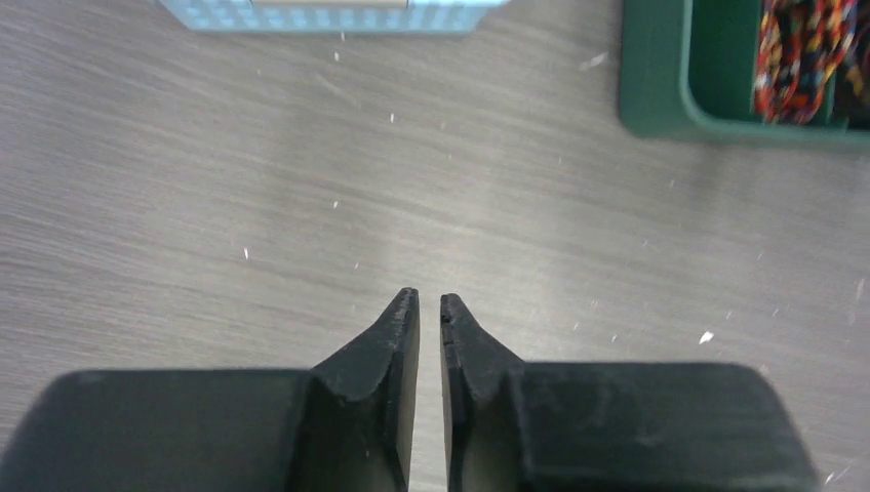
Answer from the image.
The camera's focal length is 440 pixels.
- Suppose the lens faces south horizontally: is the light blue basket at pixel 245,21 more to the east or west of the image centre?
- East
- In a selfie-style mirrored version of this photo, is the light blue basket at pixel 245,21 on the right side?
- Yes
